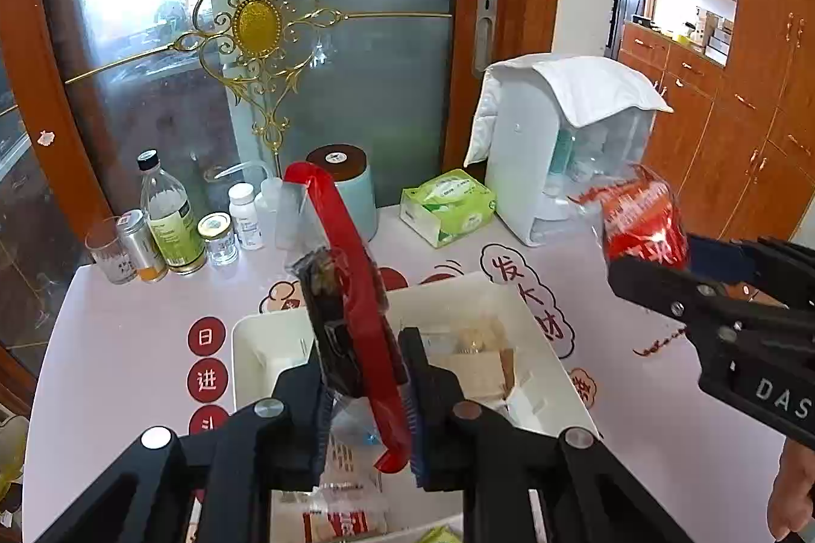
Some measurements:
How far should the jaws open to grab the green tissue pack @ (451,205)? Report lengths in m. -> 0.100 meters
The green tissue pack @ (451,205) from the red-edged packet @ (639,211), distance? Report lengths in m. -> 0.428 meters
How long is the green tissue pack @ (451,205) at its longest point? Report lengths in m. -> 0.148 meters
